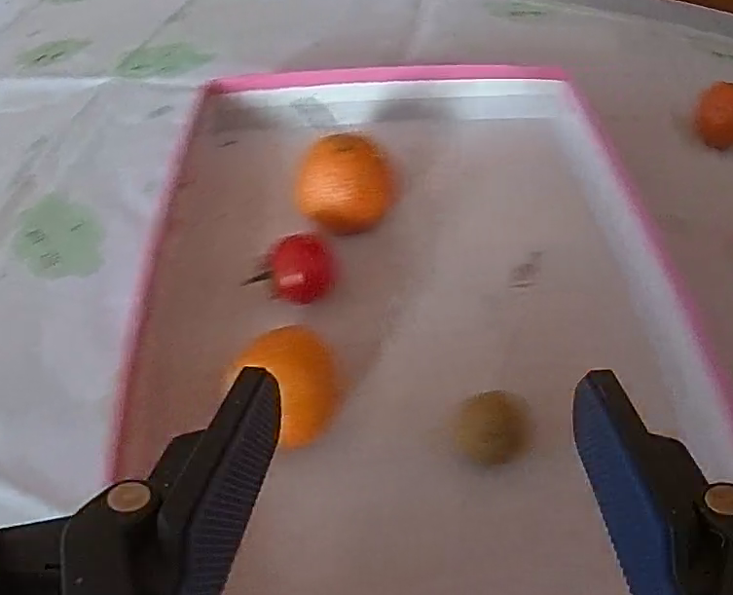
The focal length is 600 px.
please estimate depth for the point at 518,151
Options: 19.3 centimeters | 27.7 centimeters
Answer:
27.7 centimeters
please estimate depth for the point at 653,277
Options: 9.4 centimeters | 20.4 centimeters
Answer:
20.4 centimeters
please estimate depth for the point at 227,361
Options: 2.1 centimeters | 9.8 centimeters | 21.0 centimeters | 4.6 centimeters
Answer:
21.0 centimeters
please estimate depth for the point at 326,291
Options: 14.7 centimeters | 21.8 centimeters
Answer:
21.8 centimeters
